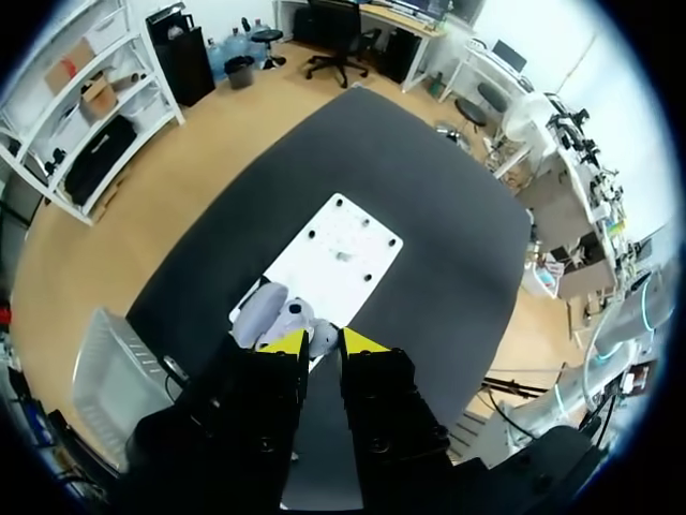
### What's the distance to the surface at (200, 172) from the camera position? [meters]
1.25 m

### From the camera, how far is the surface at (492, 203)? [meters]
0.48 m

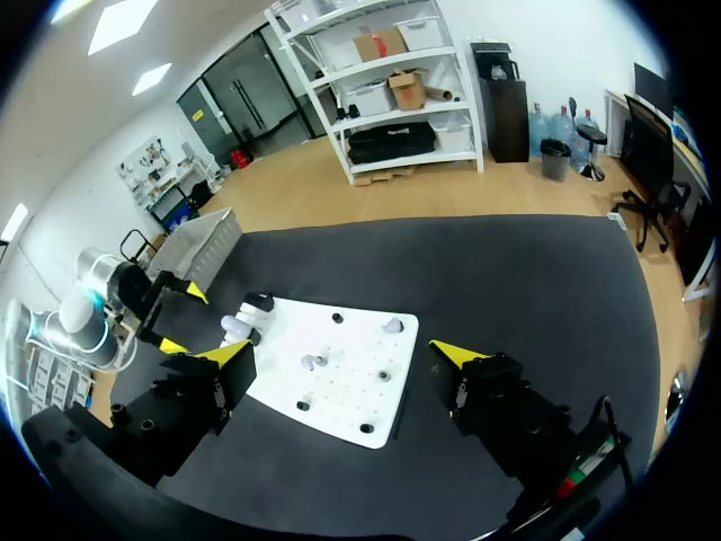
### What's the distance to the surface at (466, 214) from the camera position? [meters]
1.36 m

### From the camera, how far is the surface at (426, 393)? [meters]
0.21 m

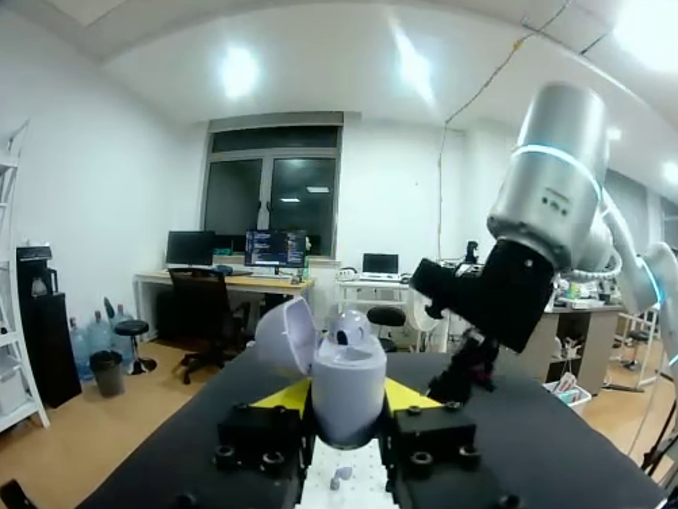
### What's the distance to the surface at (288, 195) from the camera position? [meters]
3.05 m

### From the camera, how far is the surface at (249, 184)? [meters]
3.08 m

